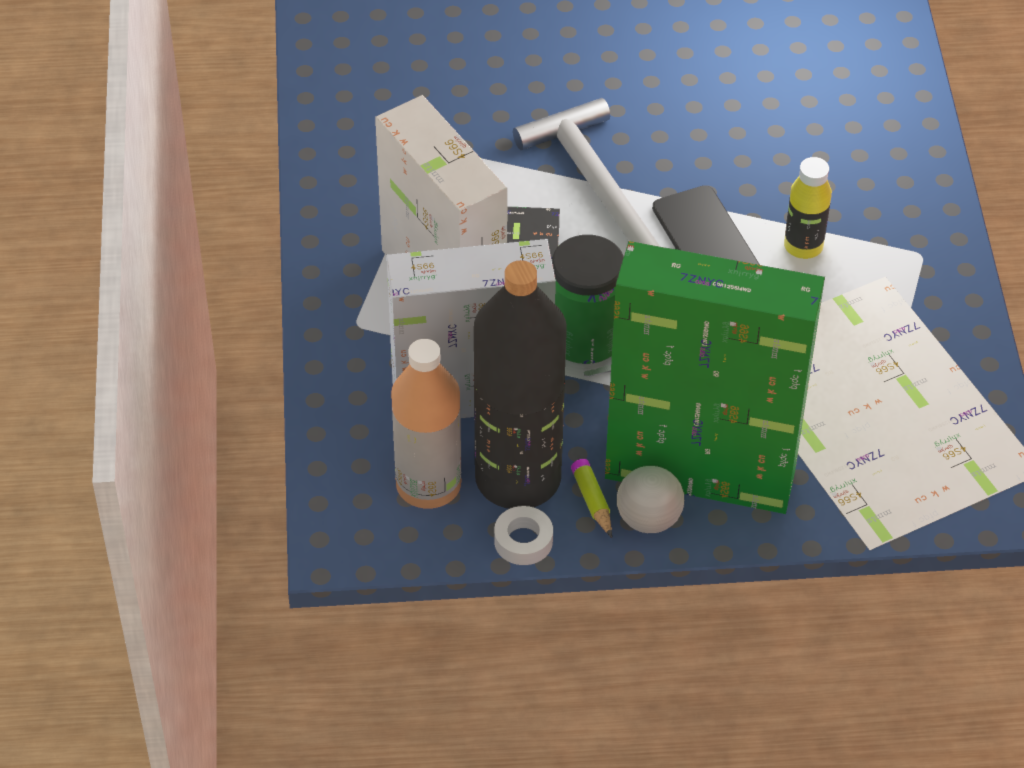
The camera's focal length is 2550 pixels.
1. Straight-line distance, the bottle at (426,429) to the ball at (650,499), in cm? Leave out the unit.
23
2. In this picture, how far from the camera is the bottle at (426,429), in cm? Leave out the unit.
246
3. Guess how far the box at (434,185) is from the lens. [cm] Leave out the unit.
256
